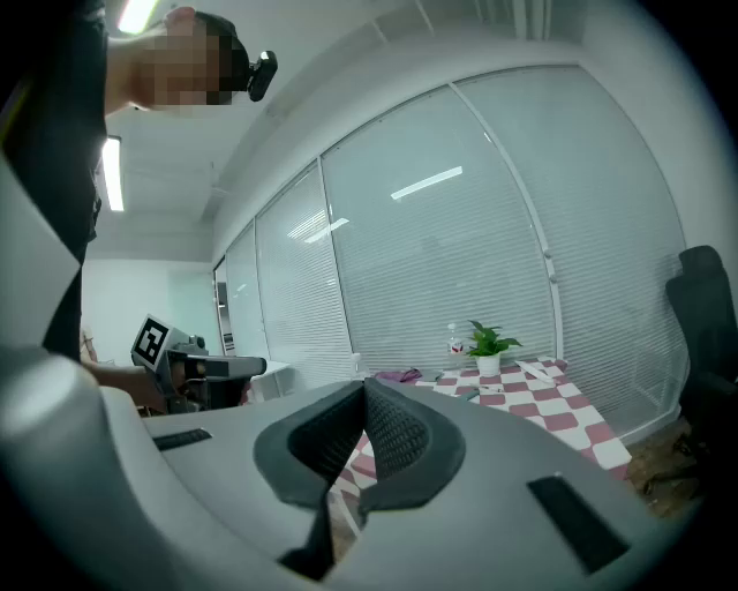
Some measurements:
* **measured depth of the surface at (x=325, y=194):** 46.5 inches
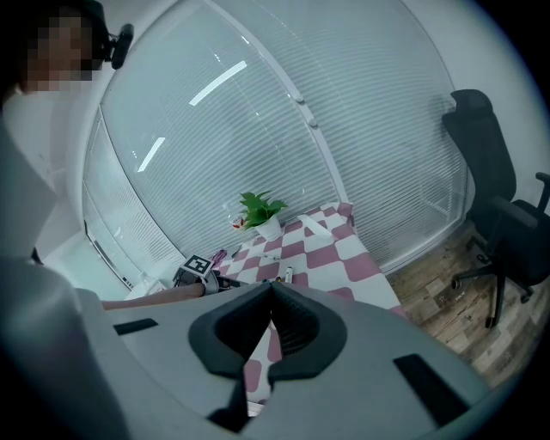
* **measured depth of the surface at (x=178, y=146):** 20.7 inches
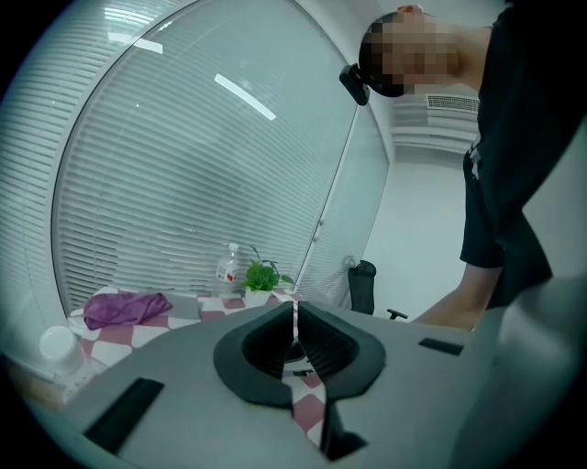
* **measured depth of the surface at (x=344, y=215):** 41.0 inches
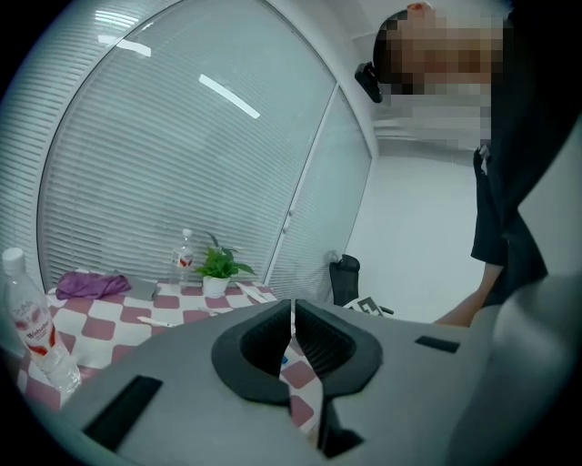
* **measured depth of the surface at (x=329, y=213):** 45.6 inches
